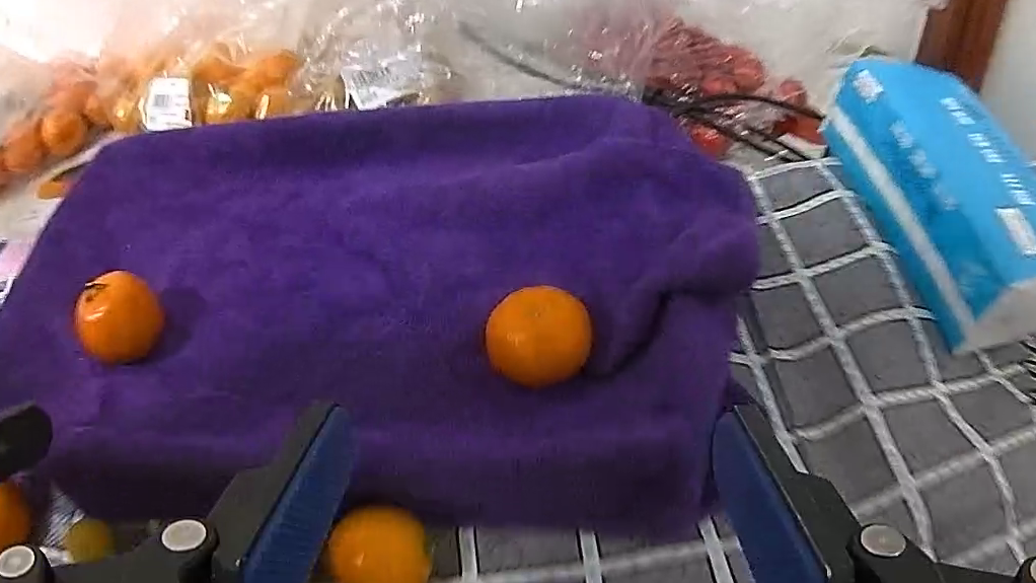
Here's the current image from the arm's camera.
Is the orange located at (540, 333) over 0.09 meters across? no
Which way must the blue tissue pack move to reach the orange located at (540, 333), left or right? left
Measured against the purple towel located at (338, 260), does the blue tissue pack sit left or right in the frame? right
